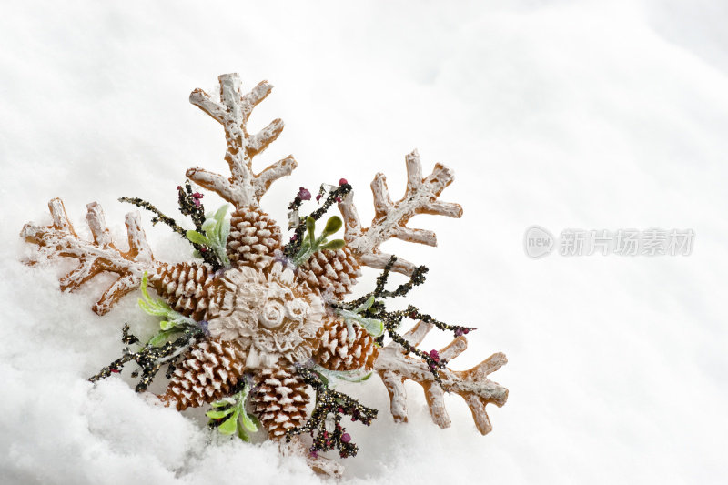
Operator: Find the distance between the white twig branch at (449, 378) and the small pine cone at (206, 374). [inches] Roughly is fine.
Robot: Just about 4 in.
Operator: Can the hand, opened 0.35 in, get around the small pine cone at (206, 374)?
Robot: No
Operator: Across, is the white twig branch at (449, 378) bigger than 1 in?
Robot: Yes
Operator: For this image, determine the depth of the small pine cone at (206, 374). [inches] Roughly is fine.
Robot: Depth: 12 in.
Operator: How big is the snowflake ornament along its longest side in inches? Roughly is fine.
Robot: I make the snowflake ornament about 8 in.
